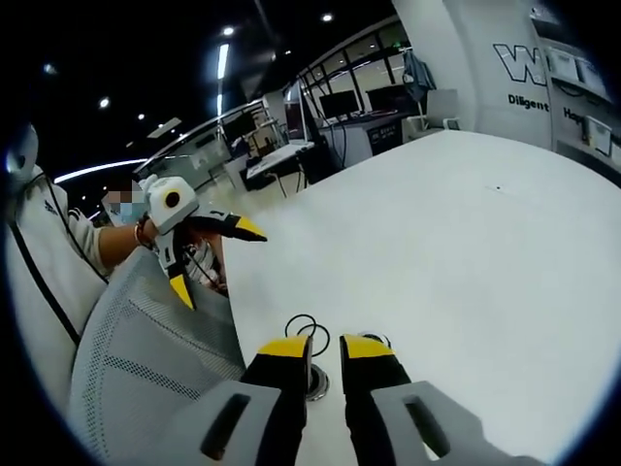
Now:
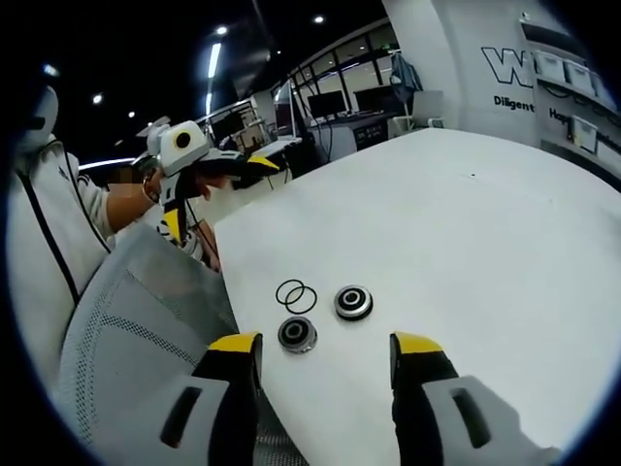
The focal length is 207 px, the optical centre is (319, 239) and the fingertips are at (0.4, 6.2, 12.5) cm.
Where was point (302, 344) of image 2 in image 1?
[312, 394]
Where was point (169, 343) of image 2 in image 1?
[175, 383]
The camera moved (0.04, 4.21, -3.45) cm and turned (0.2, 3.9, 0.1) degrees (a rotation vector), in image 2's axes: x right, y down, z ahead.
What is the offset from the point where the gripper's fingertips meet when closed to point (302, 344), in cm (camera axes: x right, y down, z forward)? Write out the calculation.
In image 1: (312, 394)
Lens distortion: too large to triangulate
Estimated depth ≈ 18.9 cm
Right of the camera ≈ -1.7 cm
Down from the camera ≈ 10.5 cm
From the fingertips = (right, down, depth) - fingertips = (-1.7, 10.5, 18.9) - (0.4, 6.2, 12.5) = (-2.1, 4.3, 6.4) cm
Between the fingers? no
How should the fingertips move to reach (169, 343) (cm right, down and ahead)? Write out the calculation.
In image 1: (175, 383)
Lens distortion: too large to triangulate
Estimated depth ≈ 17.2 cm
Right of the camera ≈ -17.6 cm
Down from the camera ≈ 12.2 cm
From the fingertips = (right, down, depth) - fingertips = (-17.6, 12.2, 17.2) - (0.4, 6.2, 12.5) = (-18.0, 6.0, 4.7) cm
Between the fingers? no
